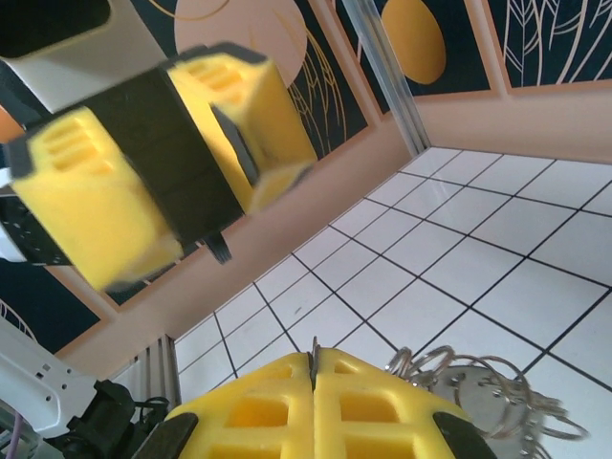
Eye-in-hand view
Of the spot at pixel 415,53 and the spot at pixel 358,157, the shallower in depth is the spot at pixel 415,53.
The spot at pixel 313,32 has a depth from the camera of 0.759 metres.
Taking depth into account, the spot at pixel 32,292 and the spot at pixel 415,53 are 0.860 metres apart.
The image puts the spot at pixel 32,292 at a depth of 0.687 metres.
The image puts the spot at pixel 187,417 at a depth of 0.062 metres.
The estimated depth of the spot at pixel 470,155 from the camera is 0.740 metres.
